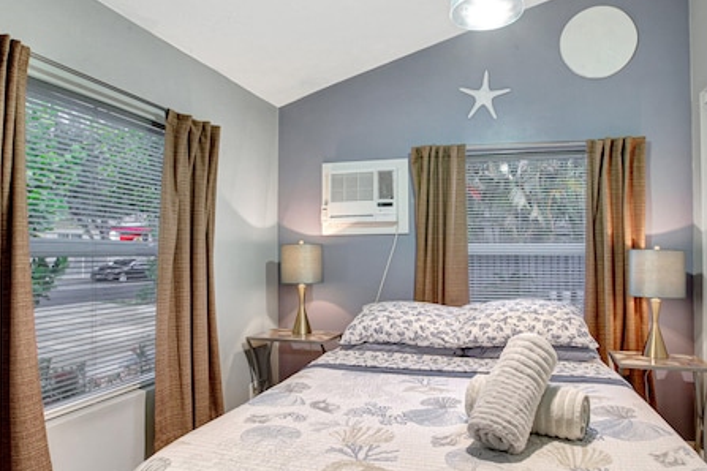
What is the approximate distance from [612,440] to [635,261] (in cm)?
142

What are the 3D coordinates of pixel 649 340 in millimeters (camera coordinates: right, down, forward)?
(1602, 570, 2460)

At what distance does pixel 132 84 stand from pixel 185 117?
0.28 m

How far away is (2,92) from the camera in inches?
62.7

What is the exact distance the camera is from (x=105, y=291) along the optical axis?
2.14 m

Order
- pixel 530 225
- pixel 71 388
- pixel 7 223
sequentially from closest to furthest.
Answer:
pixel 7 223 → pixel 71 388 → pixel 530 225

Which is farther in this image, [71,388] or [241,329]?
[241,329]

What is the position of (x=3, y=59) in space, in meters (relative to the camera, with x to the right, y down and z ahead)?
(-1.10, -0.55, 1.60)

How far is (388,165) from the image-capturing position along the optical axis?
10.6ft

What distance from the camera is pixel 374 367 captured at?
2.26 m

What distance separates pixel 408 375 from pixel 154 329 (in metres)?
1.28

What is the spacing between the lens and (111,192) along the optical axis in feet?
7.17

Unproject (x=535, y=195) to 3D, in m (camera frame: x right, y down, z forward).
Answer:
(1.17, -0.26, 3.02)

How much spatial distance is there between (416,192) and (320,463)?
2157 mm

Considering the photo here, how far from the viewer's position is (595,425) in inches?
57.4

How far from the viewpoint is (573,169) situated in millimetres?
2962

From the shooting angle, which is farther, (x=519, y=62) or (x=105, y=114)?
(x=519, y=62)

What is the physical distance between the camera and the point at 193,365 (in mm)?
2445

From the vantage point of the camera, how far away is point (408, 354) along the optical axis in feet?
8.10

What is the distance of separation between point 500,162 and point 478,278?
2.56 feet

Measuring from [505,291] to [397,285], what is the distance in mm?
708

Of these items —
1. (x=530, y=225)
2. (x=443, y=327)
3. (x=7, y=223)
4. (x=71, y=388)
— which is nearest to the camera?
(x=7, y=223)

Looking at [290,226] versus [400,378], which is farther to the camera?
[290,226]
